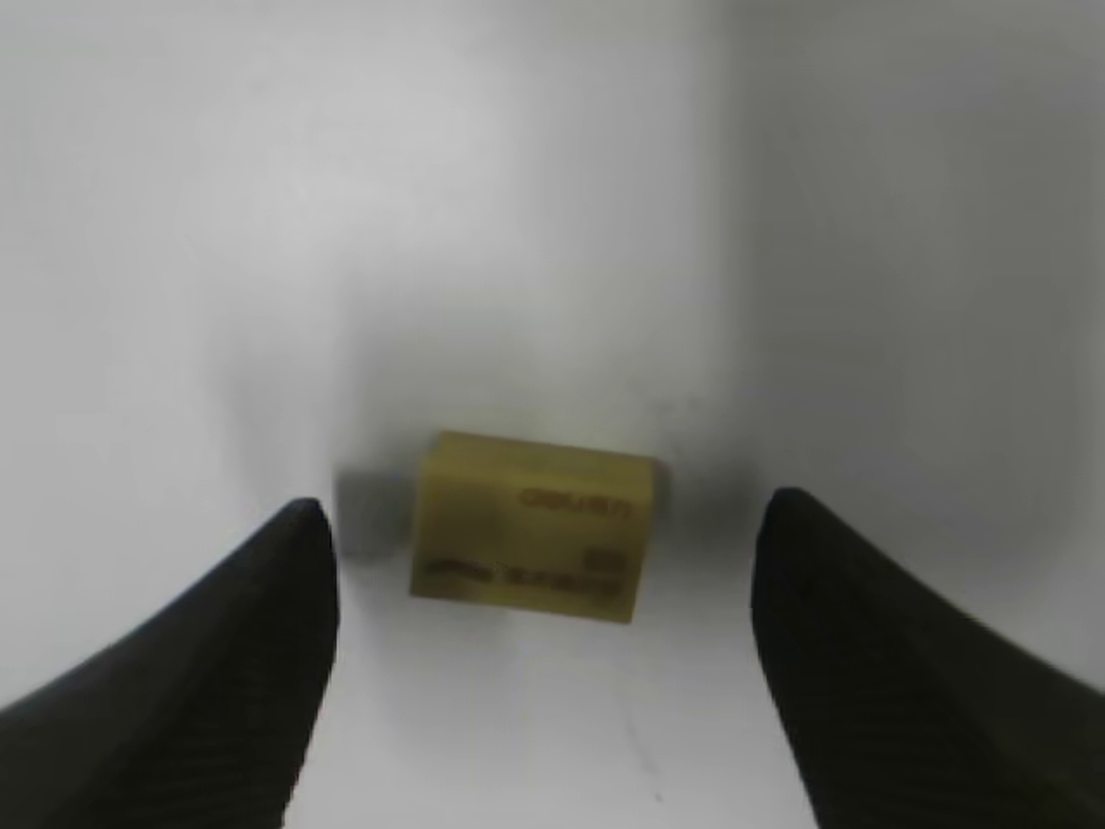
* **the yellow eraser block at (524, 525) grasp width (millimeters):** 30
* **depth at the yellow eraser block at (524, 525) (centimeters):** 10.9
